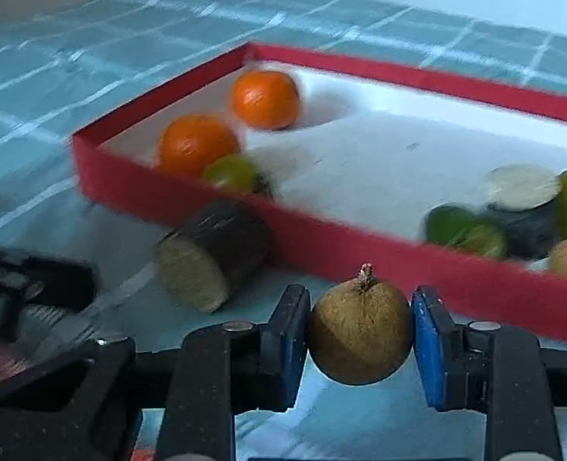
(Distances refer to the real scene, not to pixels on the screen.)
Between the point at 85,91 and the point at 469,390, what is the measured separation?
387 mm

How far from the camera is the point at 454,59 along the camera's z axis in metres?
0.484

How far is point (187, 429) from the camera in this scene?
6.9cm

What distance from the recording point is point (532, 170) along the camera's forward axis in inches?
9.59

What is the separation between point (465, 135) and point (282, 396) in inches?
11.21

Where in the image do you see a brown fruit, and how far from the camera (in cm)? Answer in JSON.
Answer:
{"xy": [360, 331], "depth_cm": 12.7}

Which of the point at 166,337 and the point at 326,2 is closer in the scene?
the point at 166,337

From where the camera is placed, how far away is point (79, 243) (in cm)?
25.4

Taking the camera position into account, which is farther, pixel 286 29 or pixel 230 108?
pixel 286 29

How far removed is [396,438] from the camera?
6.73 inches

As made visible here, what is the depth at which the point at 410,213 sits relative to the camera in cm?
27.6

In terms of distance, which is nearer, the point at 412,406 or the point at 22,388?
the point at 22,388

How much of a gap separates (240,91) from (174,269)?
0.156 m

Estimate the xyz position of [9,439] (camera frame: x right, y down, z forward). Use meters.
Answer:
(-0.034, 0.026, 0.063)

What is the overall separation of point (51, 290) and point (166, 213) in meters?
0.078

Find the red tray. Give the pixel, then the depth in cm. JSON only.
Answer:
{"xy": [518, 288], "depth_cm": 19.2}

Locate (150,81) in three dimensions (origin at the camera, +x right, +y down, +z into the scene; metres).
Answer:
(-0.105, -0.113, 0.428)

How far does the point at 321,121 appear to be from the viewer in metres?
0.358

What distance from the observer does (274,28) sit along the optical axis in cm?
55.3
